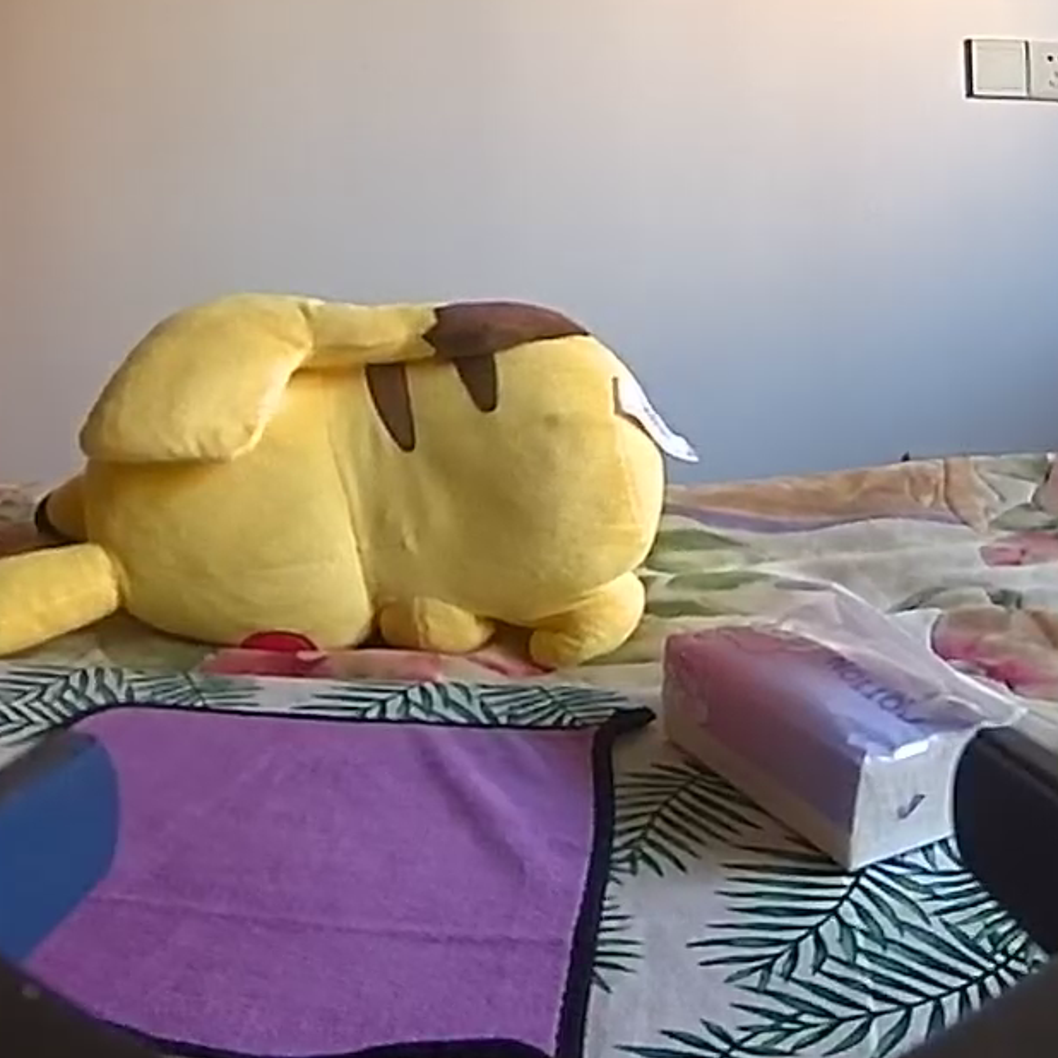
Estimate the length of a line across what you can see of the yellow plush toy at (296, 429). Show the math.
Physical size ≈ 21.0 cm
Edge pixels: (293, 632), (298, 298)
Apparent size = √((298 - 293)² + (632 - 298)²) = 334 px
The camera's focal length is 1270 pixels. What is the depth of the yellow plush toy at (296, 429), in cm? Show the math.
Distance from the camera = focal length · physical size / apparent size = 1270 · 21.0 / 334 = 79.9 cm
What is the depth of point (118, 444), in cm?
74.0
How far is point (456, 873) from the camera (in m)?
0.481
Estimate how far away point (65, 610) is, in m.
0.736
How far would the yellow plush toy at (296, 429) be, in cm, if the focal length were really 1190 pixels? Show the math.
Distance from the camera = focal length · physical size / apparent size = 1190 · 21.0 / 334 = 74.8 cm
